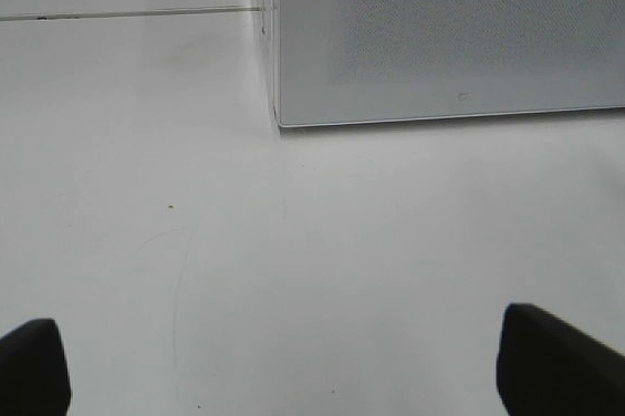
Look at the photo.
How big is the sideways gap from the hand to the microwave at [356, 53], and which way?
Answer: For the microwave at [356, 53]: 0.068 metres to the right.
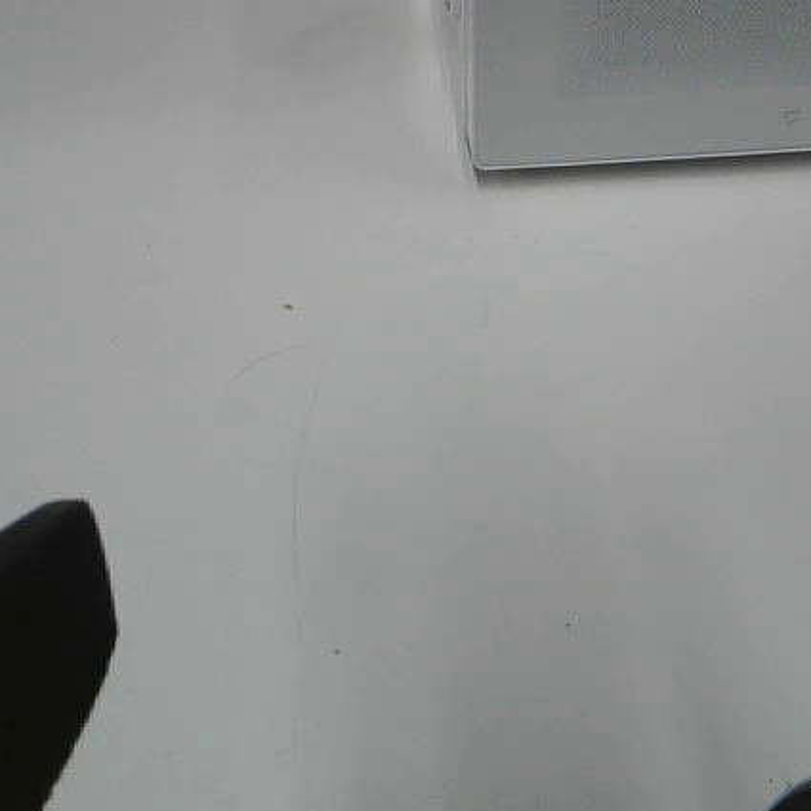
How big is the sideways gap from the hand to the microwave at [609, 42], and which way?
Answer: For the microwave at [609, 42]: 0.069 metres to the right.
